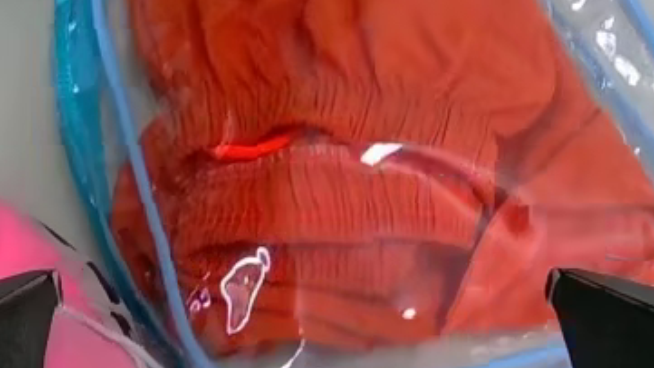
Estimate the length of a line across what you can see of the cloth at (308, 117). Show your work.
Actual size ≈ 15.2 cm
Edge pixels: (142, 139), (583, 83)
Size in pixels = √((583 − 142)² + (139 − 83)²) = 445 px
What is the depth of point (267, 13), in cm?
25.0
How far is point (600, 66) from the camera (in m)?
0.277
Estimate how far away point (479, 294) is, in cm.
21.2
